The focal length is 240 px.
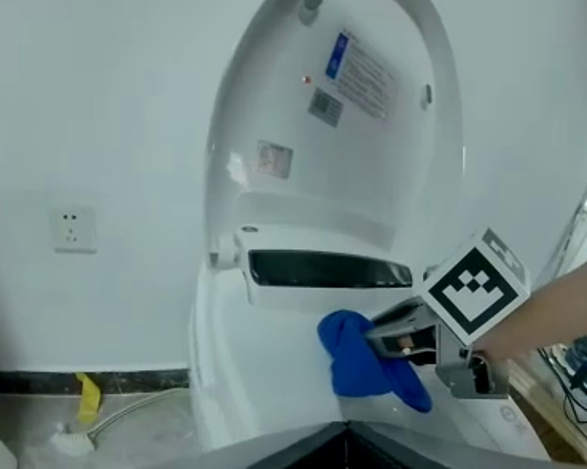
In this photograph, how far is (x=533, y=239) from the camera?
1019 millimetres

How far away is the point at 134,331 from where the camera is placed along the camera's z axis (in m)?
0.495

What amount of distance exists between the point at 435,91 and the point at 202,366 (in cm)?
59.9

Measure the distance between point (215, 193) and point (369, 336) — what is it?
0.762ft

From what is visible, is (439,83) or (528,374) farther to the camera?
(528,374)

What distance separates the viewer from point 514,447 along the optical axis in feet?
0.459

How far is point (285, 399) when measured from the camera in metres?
0.174

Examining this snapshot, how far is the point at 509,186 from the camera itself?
2.461 ft

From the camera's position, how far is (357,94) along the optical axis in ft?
1.200

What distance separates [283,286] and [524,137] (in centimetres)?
106.4

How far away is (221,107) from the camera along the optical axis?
247 millimetres

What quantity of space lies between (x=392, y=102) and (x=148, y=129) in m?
0.409

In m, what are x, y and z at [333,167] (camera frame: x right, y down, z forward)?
(0.057, -0.102, 0.369)

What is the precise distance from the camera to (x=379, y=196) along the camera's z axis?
42.1 cm

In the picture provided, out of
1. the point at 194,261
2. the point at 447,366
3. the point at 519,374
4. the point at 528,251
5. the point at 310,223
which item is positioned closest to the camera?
the point at 447,366

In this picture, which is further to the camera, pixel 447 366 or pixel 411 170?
pixel 411 170

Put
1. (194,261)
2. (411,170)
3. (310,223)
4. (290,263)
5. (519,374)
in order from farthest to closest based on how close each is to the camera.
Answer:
(519,374) > (194,261) > (411,170) > (310,223) > (290,263)

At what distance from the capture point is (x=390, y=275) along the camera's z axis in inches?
14.37

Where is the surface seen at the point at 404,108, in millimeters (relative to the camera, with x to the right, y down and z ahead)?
(190, -241, 410)

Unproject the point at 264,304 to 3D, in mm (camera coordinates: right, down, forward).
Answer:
(-33, 74, 257)

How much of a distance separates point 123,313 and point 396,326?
55.1 centimetres

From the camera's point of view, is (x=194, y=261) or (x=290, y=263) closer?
(x=290, y=263)

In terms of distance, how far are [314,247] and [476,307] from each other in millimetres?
217
